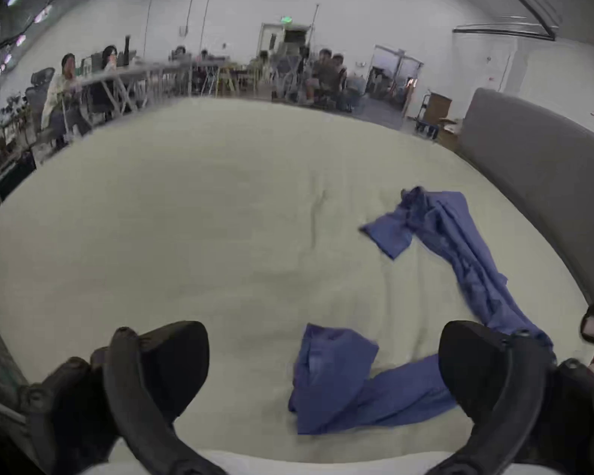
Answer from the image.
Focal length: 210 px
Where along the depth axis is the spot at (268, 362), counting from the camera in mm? 197 mm
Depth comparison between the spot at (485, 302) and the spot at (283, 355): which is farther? The spot at (485, 302)
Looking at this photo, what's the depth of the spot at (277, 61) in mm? 2710 mm
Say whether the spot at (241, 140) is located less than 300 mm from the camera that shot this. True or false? False
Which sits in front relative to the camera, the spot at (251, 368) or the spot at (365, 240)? The spot at (251, 368)
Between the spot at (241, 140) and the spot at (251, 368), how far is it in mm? 606 mm
